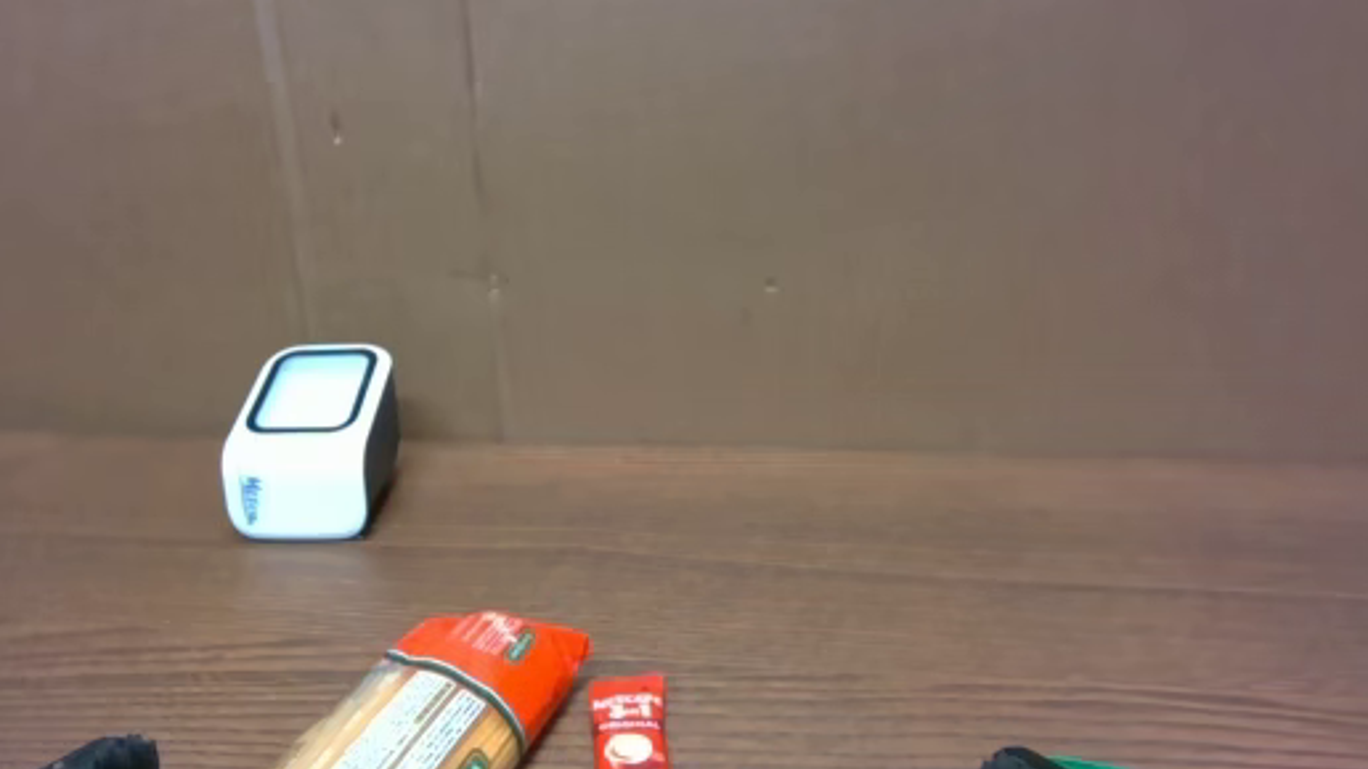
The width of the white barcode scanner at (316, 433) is 107 millimeters.
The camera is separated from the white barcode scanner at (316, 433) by 521 millimeters.
